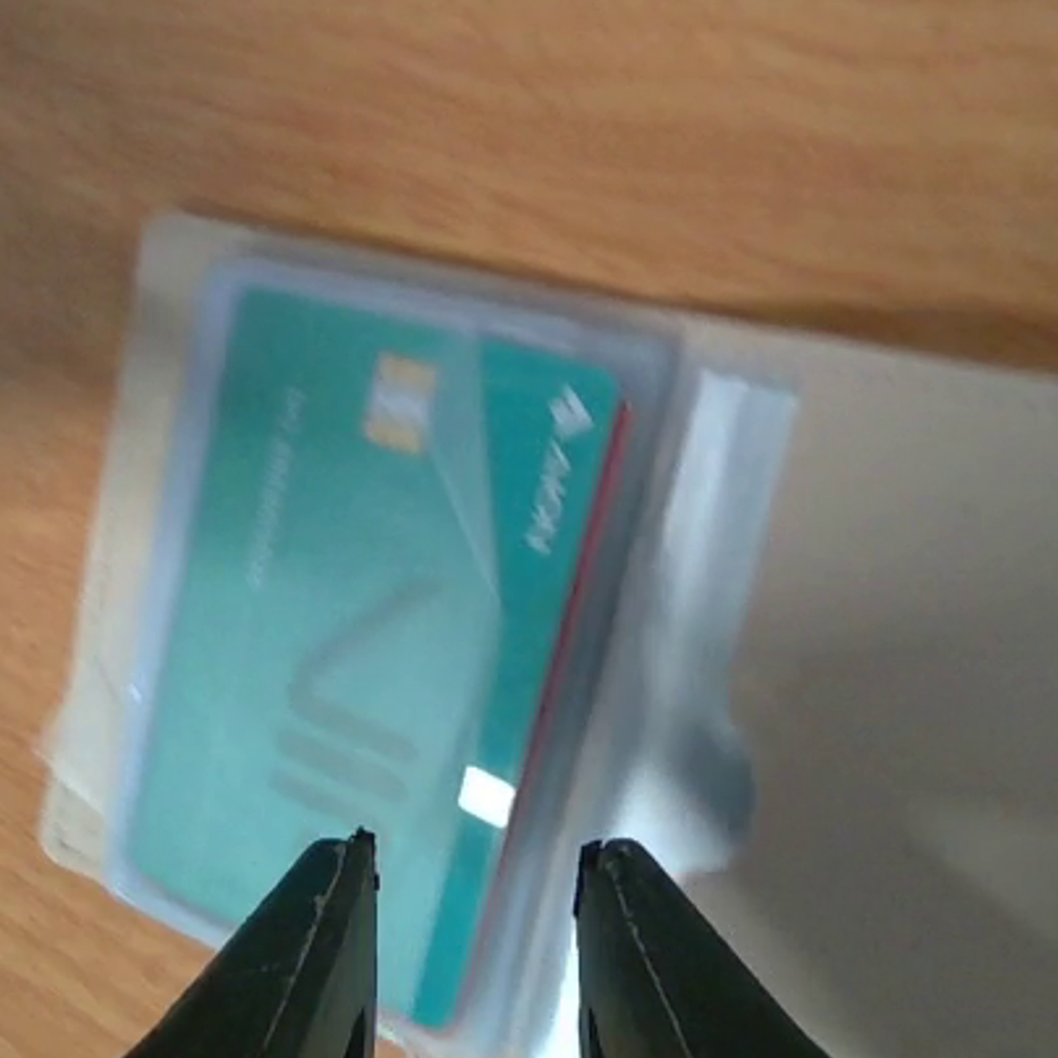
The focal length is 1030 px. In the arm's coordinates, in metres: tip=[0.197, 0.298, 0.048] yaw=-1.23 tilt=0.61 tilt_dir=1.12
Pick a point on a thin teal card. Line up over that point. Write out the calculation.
Thin teal card: pixel (404, 464)
Going straight down, the gripper lands at: (609, 790)
Gap right in the image ≈ -0.024 m
Gap up in the image ≈ 0.040 m
Image right, in the arm's axes = (cos(yaw), sin(yaw)) = (cos(-1.23), sin(-1.23)) = (0.334, -0.942)
Image up, in the arm's axes = (-sin(yaw), cos(yaw)) = (0.942, 0.334)
Move = gap right × image right + gap up × image up = -0.024 × (0.334, -0.942) + 0.040 × (0.942, 0.334) = (0.030, 0.036) m
Target = tip + move = (0.197, 0.298) + (0.030, 0.036) = (0.227, 0.334) m
Length of the move = √(0.030² + 0.036²) = 0.047 m
Lined up already (within 0.02 m)? 0.047 ≥ 0.02, so no
